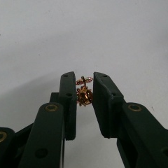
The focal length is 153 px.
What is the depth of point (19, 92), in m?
0.130
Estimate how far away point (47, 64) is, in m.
0.145
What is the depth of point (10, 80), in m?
0.130
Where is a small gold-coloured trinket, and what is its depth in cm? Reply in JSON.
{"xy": [84, 93], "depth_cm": 10.3}
